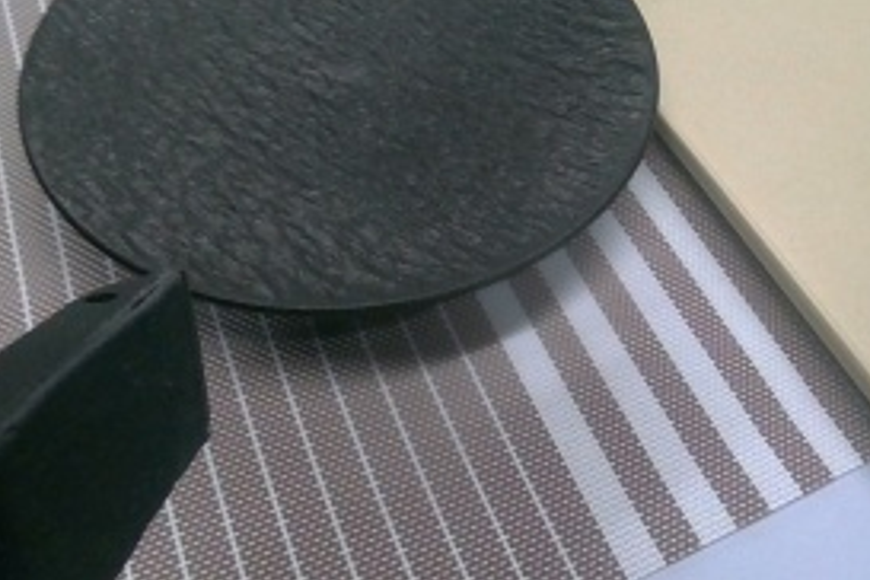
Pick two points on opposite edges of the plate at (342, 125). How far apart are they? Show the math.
Physical size ≈ 19.1 cm
Edges: (23, 143), (645, 143)
Apparent size = 645 − 23 = 622 px
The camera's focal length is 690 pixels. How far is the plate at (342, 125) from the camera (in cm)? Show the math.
Distance from the camera = focal length × physical size / apparent size = 690 × 19.1 / 622 = 21.2 cm
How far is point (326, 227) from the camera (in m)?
0.208
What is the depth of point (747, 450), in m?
0.197
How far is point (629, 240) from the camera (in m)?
0.231
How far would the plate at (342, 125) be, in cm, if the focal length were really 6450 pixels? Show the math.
Distance from the camera = focal length × physical size / apparent size = 6450 × 19.1 / 622 = 198.1 cm
